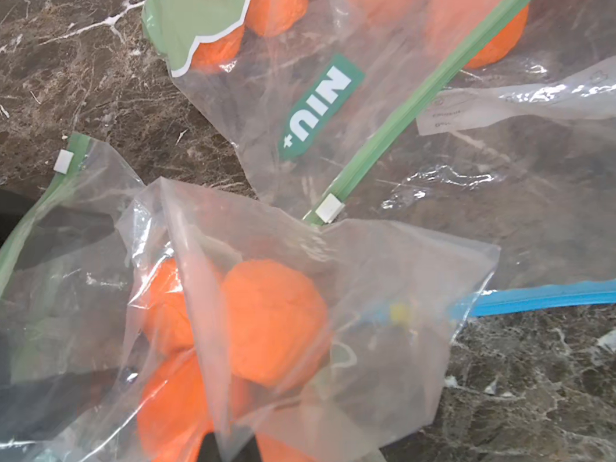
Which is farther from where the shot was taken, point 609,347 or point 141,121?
point 141,121

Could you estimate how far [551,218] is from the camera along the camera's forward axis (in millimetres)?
301

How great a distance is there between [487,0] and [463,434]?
9.12 inches

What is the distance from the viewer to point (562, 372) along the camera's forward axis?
27.0cm

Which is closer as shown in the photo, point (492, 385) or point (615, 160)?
point (492, 385)

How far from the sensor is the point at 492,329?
0.280 m

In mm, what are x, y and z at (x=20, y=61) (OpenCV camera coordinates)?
(-351, -194, 415)

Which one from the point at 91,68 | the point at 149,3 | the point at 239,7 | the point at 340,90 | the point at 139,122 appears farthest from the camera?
the point at 91,68

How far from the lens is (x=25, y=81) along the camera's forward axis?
1.323 ft

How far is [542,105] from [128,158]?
34.3 centimetres

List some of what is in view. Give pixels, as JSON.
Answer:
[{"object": "zip-top bag", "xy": [385, 268]}]

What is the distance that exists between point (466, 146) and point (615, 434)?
0.186 metres

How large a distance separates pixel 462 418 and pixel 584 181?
0.171m

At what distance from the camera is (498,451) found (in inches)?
10.14

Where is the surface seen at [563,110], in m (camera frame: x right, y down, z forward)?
(0.179, -0.082, 0.326)

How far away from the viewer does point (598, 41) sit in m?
0.343

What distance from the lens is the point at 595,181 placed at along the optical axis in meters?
0.307

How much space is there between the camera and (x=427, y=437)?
0.857 feet
